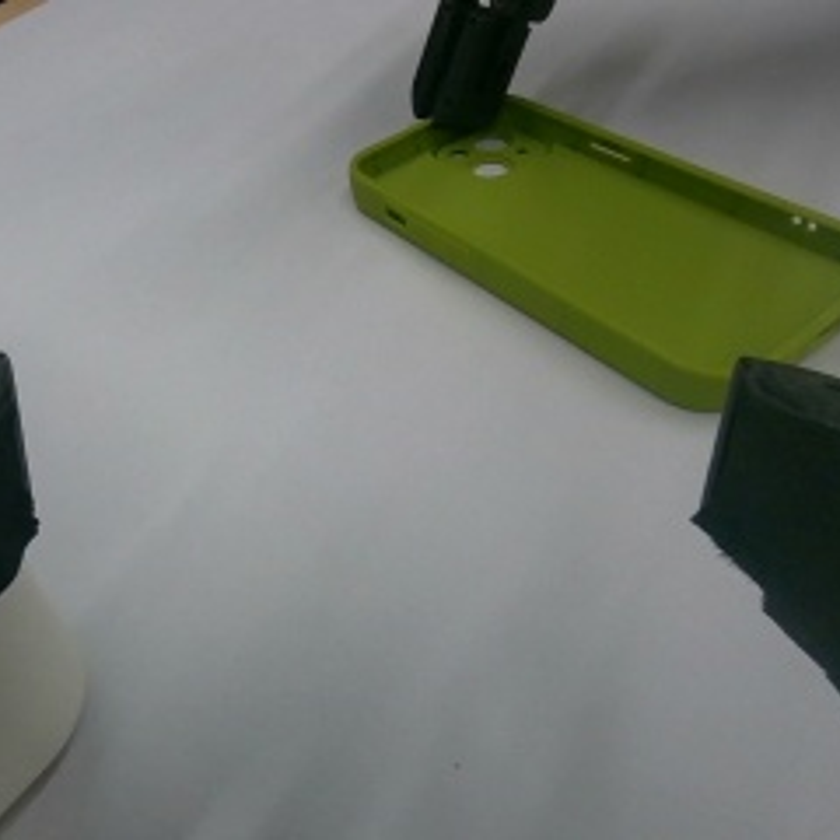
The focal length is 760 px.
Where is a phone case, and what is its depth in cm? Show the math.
Position in the image: (677, 271)
Endpoints: (354, 157), (828, 339)
Apparent span = √((828 - 354)² + (339 - 157)²) = 508 px
Real span ≈ 15.9 cm
Distance from the camera = focal length · real span / apparent span = 760 · 15.9 / 508 = 23.8 cm
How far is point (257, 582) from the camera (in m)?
0.174
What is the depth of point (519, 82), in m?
0.318
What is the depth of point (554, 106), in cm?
30.1
